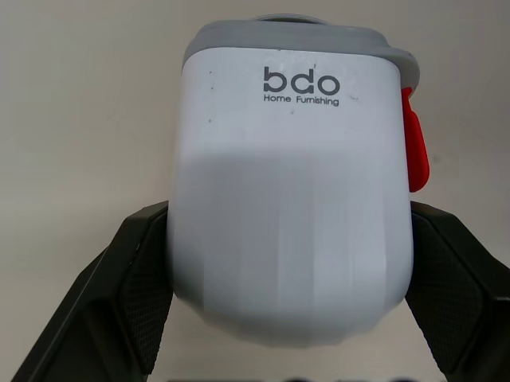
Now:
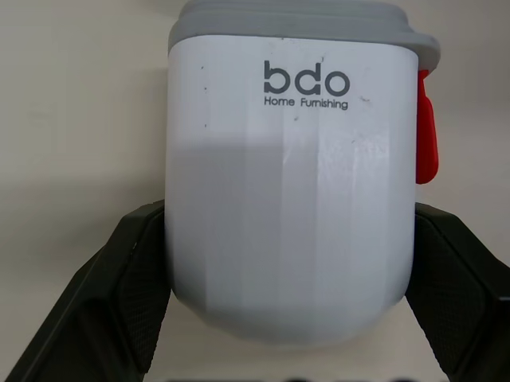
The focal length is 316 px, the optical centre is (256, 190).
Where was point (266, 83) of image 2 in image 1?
moved
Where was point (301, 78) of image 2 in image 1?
moved
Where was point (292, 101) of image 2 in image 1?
moved
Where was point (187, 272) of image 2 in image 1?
on the gripper
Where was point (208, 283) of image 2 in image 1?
moved
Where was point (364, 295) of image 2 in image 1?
moved
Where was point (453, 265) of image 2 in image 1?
on the gripper
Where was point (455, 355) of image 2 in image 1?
on the gripper
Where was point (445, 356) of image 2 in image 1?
on the gripper
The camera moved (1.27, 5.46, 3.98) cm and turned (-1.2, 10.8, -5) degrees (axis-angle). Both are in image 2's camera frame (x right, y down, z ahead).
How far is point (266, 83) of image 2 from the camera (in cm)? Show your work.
Same point in image 1: it moved, so can't triangulate
Depth ≈ 6.8 cm
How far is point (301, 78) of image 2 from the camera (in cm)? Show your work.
Same point in image 1: it moved, so can't triangulate
Depth ≈ 6.9 cm
